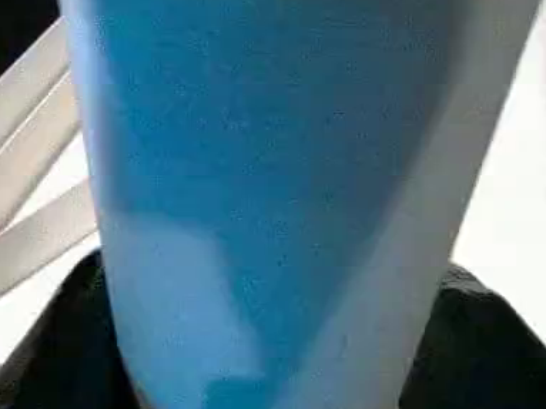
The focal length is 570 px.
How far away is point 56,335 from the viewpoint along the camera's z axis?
67 millimetres

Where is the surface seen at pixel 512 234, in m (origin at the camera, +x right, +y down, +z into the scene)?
(0.098, 0.013, 0.243)

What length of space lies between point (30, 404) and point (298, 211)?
3.6 cm

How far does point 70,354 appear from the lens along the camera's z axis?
0.212 feet

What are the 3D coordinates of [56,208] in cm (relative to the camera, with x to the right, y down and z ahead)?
(-10.5, 0.2, 26.6)

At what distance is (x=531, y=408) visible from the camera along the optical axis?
0.07m

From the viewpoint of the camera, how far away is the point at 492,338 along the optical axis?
7.4 centimetres

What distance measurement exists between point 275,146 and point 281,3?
0.44 inches

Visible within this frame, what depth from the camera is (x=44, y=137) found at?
323mm

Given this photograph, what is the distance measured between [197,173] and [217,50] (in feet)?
0.04

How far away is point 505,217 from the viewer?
25.1cm

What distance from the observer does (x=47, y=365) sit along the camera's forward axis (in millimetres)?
63

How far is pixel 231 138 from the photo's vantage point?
4.6cm

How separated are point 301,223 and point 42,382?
0.04 metres

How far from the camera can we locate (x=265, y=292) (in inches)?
2.17

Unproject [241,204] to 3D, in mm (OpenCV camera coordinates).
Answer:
(-3, 0, 50)
